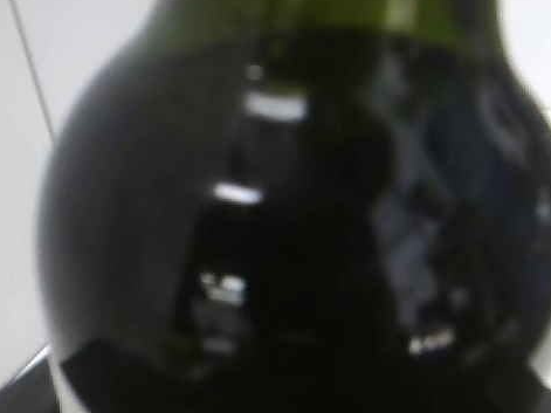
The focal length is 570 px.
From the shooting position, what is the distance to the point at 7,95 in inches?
13.15

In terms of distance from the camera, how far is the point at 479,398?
0.093 meters

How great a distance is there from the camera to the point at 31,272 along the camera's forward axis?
37.2 centimetres

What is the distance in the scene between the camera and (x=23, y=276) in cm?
36.7

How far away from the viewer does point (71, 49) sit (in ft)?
1.232

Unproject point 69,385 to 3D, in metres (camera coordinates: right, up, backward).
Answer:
(-0.031, -0.027, -0.087)

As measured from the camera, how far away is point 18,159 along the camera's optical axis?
348mm

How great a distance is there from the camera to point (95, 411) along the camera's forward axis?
0.097 m

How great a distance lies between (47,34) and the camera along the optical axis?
35.5 cm

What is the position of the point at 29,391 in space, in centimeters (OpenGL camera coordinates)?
(-3.6, -2.7, -8.4)

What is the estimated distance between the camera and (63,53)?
0.369 metres
